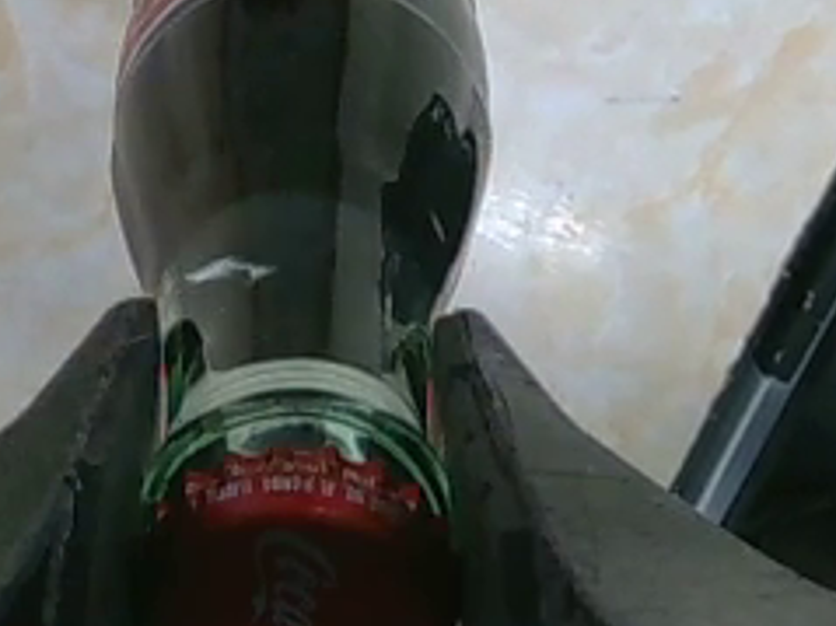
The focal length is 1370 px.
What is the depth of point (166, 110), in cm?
18.0
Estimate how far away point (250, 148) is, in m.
0.167
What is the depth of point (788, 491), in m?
0.418
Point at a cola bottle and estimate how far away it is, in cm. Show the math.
Location: (299, 166)
Edges: (134, 262), (459, 262)
Size in the image = 459 - 134 = 325 px
Actual size ≈ 4.0 cm
Distance from the camera = focal length * actual size / size in the image = 1370 * 4.0 / 325 = 16.9 cm
